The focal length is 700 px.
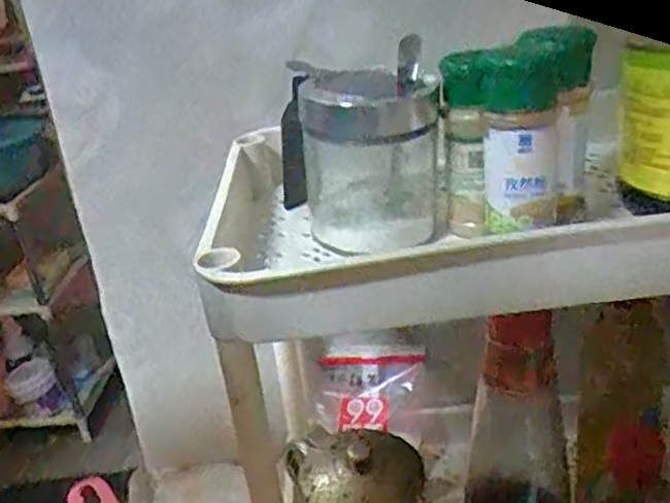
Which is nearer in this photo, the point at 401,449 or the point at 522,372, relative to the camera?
the point at 522,372

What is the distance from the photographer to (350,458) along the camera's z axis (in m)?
0.462

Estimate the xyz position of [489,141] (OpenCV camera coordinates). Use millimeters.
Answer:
(79, -57, 359)

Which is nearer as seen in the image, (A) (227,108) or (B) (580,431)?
(B) (580,431)

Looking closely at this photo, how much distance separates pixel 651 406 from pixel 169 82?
36.6 centimetres

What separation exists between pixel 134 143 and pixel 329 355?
0.779 feet

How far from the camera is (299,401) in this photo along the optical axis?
0.571m

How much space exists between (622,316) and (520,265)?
0.179 ft

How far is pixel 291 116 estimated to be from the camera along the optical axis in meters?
0.401

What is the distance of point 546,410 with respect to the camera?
411 mm

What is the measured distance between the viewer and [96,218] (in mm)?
518

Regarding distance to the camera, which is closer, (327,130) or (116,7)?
(327,130)

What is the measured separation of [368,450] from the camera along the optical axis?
46.5cm

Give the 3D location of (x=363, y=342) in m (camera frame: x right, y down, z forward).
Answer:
(0.025, 0.079, 0.603)

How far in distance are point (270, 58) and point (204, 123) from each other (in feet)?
0.228

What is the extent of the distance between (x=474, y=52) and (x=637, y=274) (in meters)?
0.137

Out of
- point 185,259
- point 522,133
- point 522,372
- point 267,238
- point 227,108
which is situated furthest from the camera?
point 185,259

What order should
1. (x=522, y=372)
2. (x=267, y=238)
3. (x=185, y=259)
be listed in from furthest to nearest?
(x=185, y=259) > (x=267, y=238) > (x=522, y=372)

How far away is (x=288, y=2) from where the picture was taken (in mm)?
448

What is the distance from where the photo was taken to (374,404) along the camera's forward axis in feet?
1.928

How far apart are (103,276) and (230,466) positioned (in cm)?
21.3

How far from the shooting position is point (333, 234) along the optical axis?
16.26 inches

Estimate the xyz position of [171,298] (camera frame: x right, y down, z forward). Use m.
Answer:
(-0.133, 0.038, 0.568)
